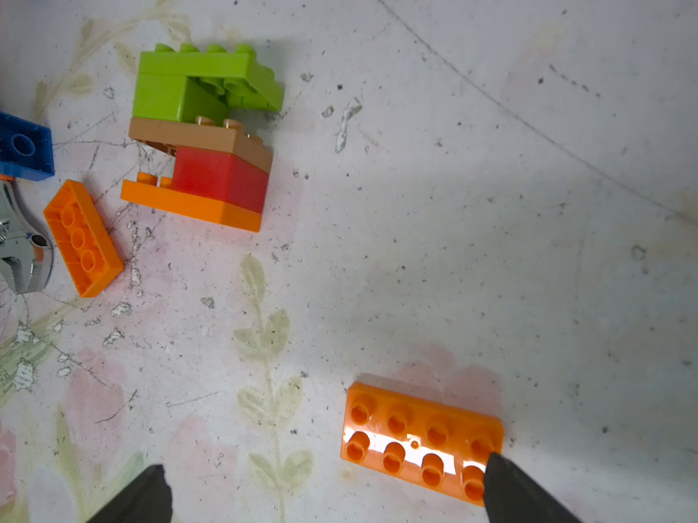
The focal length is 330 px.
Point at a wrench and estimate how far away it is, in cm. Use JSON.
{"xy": [17, 246], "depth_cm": 23.1}
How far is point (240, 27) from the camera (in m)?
0.176
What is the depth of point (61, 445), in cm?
24.0
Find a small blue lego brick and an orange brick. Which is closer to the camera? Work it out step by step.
Small blue lego brick: pixel (13, 141), depth ≈ 21.9 cm
Orange brick: pixel (426, 442), depth ≈ 13.6 cm
Comparison: 13.6 < 21.9
Answer: orange brick
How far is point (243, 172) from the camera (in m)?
0.153
